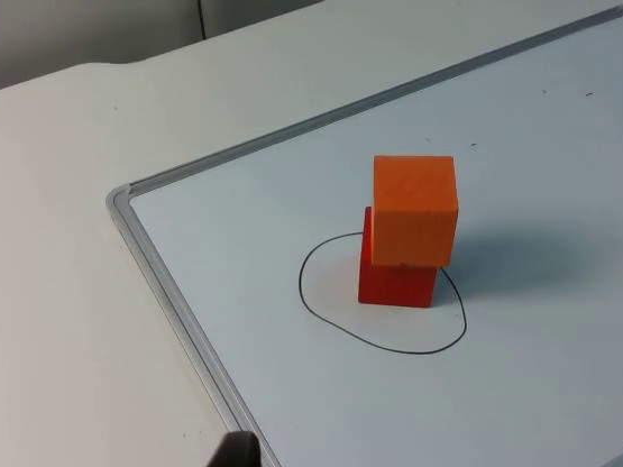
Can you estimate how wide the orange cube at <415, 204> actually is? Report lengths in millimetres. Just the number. 50
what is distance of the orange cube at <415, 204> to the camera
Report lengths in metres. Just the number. 0.409
